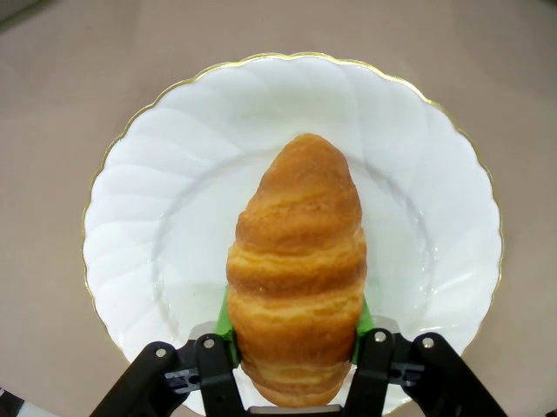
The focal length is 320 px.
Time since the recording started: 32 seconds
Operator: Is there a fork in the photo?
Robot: No, there isn't.
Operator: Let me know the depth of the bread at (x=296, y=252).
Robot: ~0.105 metres
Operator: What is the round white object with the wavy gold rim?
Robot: A plate
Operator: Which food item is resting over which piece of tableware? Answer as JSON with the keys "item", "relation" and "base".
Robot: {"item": "bread roll", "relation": "on", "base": "plate"}
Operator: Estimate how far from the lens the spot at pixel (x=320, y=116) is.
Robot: ~0.121 metres
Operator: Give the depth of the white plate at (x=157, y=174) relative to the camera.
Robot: ~0.131 metres
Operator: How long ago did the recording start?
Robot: 32 seconds
